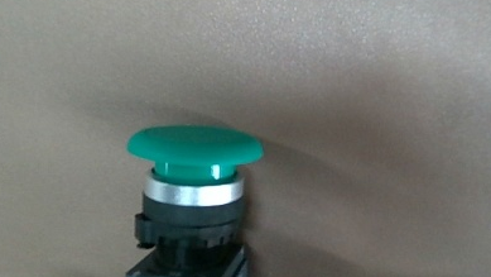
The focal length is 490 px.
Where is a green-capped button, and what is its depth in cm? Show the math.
Location: (188, 154)
Edge pixels: (136, 155), (260, 155)
Span in pixels = 260 − 136 = 124 px
Actual span ≈ 3.5 cm
Distance = focal length × actual span ÷ span in pixels = 490 × 3.5 ÷ 124 = 13.8 cm
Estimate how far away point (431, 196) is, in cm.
15.8
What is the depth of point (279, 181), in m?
0.163
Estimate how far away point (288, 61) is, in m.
0.157
